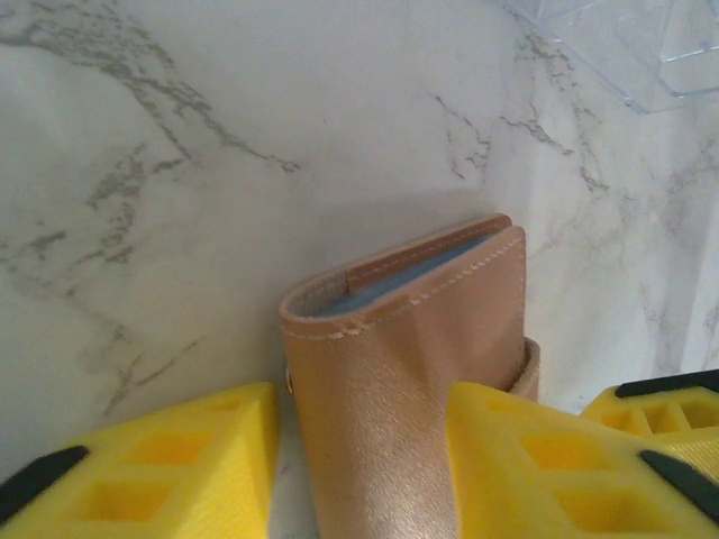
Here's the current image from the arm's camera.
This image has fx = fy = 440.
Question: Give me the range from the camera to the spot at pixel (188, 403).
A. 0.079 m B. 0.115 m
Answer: A

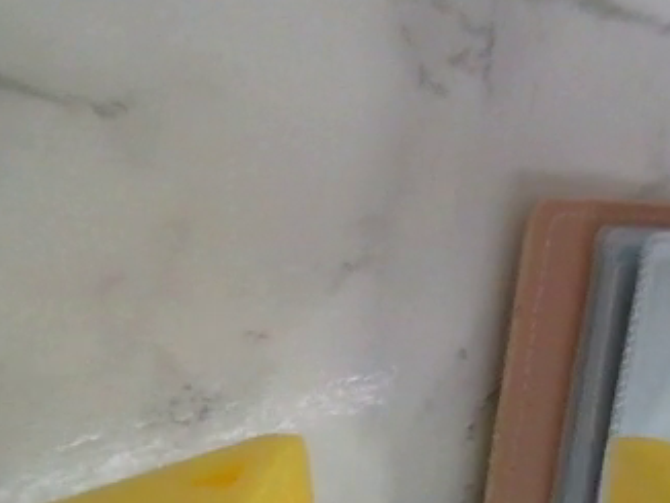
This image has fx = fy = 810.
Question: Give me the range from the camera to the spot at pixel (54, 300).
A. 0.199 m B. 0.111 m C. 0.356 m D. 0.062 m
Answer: B

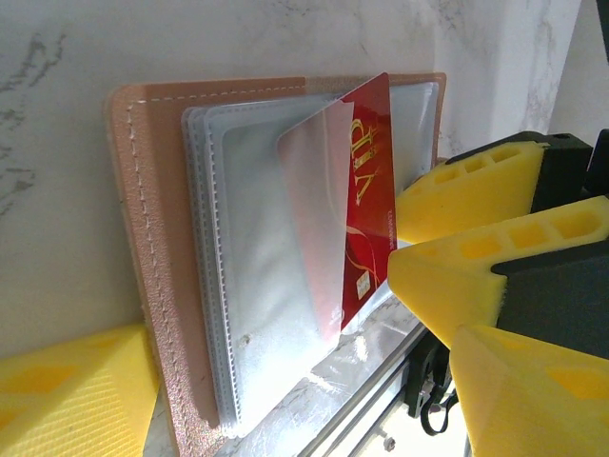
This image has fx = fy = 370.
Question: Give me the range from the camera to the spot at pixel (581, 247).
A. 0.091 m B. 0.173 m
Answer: A

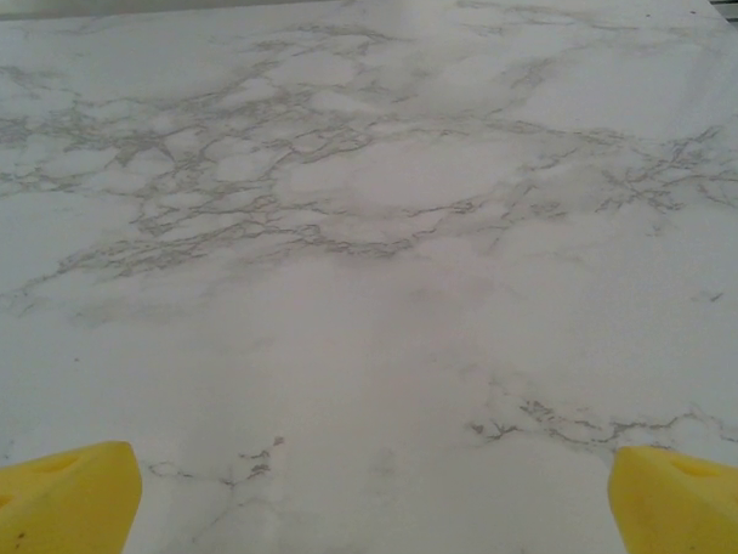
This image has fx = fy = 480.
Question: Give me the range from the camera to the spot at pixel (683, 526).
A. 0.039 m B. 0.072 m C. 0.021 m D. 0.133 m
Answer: B

